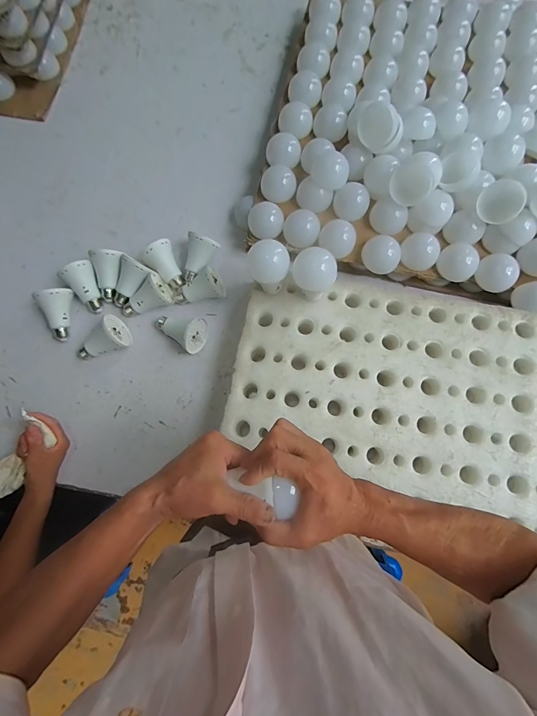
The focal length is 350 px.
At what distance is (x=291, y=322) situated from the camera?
0.58 meters

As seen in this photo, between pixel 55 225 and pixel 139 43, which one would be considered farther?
pixel 139 43

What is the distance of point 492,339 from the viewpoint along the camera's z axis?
561 mm

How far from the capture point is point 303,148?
0.65 meters

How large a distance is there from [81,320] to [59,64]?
2.026 feet

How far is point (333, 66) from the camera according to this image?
0.69 meters

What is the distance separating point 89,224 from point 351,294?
0.54 meters

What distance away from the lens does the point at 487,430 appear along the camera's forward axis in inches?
21.02

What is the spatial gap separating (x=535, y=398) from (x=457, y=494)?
0.20 metres

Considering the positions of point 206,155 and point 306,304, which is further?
point 206,155

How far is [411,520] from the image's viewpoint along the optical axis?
0.33 metres

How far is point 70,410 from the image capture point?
618 millimetres

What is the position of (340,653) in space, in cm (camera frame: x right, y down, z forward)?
(4.6, 18.8, 22.1)

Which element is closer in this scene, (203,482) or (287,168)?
(203,482)

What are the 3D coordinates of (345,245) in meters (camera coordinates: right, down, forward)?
(0.134, -0.197, 0.609)

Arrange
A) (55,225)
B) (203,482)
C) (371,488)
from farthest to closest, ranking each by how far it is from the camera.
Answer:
(55,225)
(371,488)
(203,482)

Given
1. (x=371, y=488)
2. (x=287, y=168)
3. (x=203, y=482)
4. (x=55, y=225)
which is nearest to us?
(x=203, y=482)

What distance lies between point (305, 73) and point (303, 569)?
81.7 centimetres

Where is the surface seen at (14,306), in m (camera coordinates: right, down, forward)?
(-0.477, -0.097, 0.651)

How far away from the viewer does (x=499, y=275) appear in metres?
0.59

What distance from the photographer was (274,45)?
78.9 cm

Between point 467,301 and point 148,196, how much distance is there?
2.101 feet

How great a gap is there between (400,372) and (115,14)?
3.460 ft
